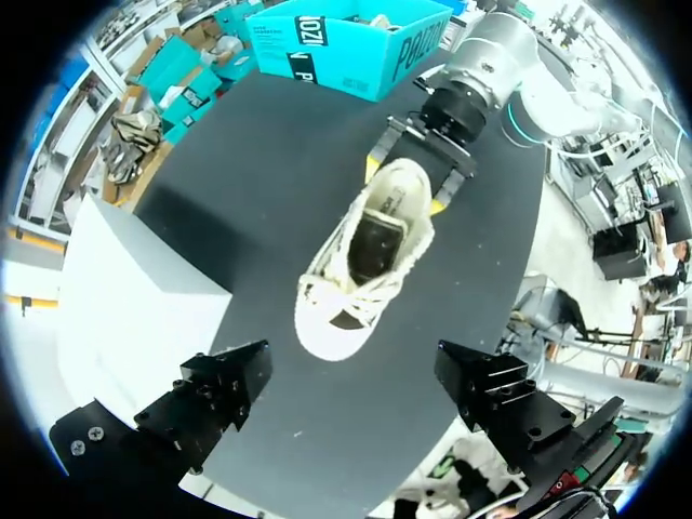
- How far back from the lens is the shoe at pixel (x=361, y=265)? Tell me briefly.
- Looks like 233 mm.
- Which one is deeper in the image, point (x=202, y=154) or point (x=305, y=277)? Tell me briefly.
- Point (x=202, y=154) is further away.
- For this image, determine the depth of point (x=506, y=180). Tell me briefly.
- Its depth is about 330 mm.
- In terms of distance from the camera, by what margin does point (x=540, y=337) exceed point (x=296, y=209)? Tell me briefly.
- Looks like 404 mm.
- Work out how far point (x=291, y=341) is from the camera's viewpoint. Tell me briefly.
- It's about 277 mm away.
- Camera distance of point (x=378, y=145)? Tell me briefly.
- About 265 mm.
